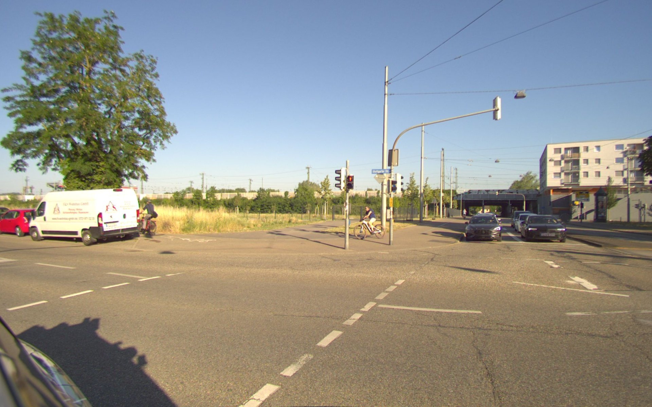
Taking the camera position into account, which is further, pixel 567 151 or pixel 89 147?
pixel 567 151

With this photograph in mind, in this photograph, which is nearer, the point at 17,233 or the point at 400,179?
the point at 400,179

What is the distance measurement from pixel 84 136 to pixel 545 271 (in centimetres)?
2731

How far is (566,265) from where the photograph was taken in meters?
9.37

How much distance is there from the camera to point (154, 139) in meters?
30.6

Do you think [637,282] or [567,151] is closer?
[637,282]

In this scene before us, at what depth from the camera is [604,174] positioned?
74775 mm

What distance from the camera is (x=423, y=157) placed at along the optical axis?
1402 inches

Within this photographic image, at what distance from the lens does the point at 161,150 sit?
3050 centimetres

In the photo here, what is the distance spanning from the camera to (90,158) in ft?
83.0

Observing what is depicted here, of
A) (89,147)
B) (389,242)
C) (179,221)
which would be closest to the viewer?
(389,242)

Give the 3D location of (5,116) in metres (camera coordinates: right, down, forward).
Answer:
(-22.93, -6.04, 24.62)

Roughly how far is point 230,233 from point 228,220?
3871mm

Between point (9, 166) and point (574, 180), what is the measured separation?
318 feet

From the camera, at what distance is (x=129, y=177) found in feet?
88.6

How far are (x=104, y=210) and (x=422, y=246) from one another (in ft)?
46.6

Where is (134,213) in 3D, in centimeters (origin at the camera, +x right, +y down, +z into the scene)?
(-905, 51, 1647)

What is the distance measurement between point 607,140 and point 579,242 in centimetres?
7759

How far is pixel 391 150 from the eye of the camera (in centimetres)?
1535

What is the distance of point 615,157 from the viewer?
74036 mm

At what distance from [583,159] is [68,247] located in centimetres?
9471

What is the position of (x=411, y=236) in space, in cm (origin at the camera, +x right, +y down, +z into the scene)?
(515, 193, 1938)

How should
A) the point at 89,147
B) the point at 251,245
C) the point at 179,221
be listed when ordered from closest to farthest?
1. the point at 251,245
2. the point at 179,221
3. the point at 89,147
